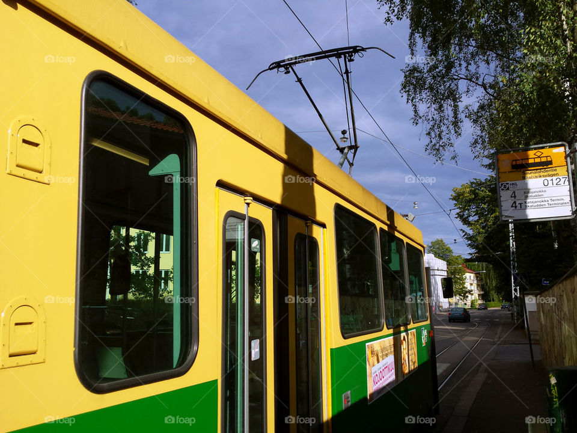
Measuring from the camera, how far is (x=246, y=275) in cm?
271

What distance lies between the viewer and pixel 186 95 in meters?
2.39

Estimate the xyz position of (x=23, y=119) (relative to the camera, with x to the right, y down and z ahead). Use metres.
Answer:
(-0.81, -0.30, 1.58)

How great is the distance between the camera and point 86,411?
1677 mm

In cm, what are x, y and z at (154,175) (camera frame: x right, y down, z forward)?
(-60, -18, 230)

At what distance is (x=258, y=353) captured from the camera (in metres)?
2.82

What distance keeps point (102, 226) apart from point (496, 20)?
38.8 feet

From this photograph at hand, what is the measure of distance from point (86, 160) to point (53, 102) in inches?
9.1

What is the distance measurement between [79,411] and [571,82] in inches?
403

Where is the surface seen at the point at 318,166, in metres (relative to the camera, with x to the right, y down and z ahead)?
(0.24, -0.40, 4.07)

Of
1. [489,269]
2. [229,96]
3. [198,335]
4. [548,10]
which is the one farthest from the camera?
[489,269]

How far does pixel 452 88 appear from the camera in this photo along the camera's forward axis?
44.0 ft

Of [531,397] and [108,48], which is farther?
[531,397]

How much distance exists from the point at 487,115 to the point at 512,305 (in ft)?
99.1

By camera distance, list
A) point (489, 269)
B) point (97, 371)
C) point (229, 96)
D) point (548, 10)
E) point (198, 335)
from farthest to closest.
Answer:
point (489, 269)
point (548, 10)
point (229, 96)
point (198, 335)
point (97, 371)

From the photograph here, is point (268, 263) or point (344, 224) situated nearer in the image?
point (268, 263)

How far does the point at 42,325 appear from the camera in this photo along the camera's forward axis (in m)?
1.55

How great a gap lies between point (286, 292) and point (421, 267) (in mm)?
5261

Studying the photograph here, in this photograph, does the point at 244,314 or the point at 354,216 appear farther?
the point at 354,216

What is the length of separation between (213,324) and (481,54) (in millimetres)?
12044

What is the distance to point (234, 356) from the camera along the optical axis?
2562 mm

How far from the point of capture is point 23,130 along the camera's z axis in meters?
1.57

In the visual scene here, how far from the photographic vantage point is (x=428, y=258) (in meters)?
58.1
